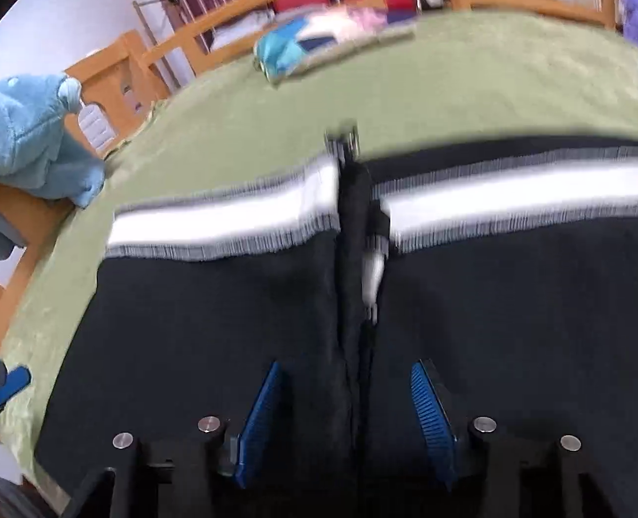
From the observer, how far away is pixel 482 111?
10.05 inches

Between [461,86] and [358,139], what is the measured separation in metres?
0.172

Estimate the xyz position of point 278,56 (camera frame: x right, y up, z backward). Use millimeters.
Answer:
(-87, 392, -493)

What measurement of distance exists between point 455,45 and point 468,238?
1.730 ft

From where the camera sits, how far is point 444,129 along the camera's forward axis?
0.248 m

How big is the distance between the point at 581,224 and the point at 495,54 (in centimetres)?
44.6

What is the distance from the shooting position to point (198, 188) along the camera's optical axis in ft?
1.074

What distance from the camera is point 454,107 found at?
0.891 feet

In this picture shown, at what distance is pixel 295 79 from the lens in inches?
19.86

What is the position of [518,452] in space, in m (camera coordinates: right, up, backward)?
(0.055, -0.053, -0.058)

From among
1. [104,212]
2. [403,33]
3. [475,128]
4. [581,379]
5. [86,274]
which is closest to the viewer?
[581,379]

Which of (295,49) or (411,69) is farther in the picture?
(295,49)

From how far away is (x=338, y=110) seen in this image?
33.8 cm

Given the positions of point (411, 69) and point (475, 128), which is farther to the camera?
point (411, 69)

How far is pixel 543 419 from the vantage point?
0.091 meters

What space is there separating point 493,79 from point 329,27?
1.171 ft

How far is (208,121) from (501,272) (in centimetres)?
56.6

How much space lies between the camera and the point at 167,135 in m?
0.608

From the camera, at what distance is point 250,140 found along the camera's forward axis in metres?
0.364

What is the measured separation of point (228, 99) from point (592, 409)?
2.404 ft

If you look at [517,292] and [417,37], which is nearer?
[517,292]

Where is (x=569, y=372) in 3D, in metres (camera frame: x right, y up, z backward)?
(0.112, -0.049, -0.095)

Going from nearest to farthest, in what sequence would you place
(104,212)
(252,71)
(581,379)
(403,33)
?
1. (581,379)
2. (104,212)
3. (403,33)
4. (252,71)
